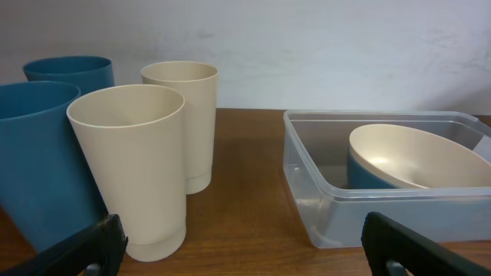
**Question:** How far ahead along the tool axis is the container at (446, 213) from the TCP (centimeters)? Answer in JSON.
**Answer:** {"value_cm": 12.8}

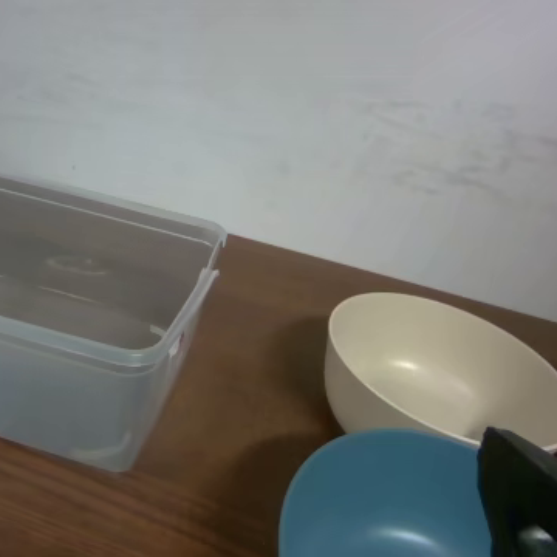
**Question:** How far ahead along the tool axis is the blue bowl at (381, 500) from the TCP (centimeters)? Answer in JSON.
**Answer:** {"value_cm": 13.2}

